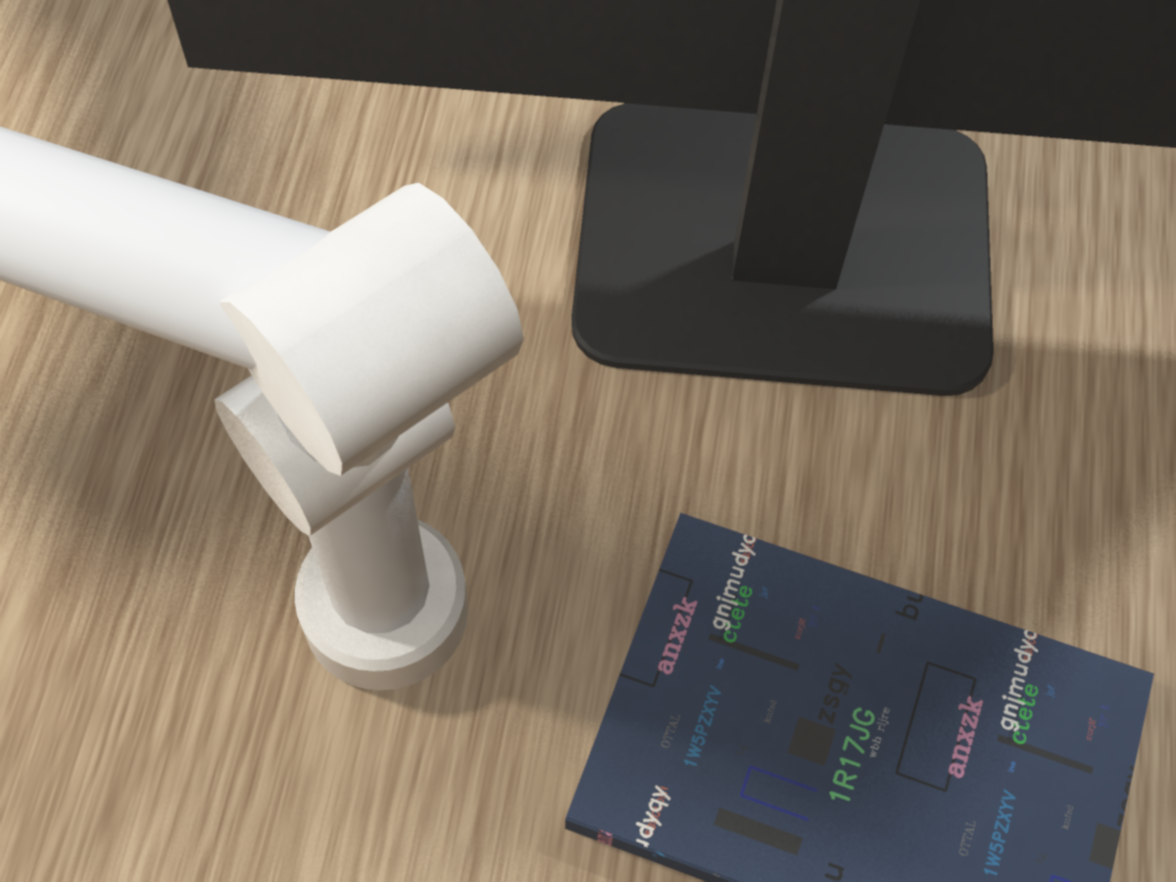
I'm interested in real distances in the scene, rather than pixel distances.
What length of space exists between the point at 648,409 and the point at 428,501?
0.400 feet

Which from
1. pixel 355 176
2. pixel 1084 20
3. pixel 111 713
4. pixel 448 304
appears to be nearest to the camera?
pixel 448 304

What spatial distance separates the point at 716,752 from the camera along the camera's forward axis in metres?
0.713

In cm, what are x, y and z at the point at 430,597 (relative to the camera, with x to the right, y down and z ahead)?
(-7.2, 7.1, 72.7)

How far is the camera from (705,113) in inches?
35.02

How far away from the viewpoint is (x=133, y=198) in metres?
0.467

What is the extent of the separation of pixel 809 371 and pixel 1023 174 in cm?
18.6

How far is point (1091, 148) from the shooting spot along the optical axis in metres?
0.896

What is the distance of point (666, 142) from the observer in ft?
2.886

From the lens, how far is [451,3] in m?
0.709

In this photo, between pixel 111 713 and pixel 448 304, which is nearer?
pixel 448 304

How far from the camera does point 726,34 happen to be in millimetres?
711

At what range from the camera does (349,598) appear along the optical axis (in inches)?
26.94

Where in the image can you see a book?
(853, 731)

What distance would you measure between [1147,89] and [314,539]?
42.2 cm

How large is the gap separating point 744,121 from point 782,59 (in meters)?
0.204

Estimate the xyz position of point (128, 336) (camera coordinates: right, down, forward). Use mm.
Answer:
(-239, -54, 827)

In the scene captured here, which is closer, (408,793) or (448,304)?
(448,304)
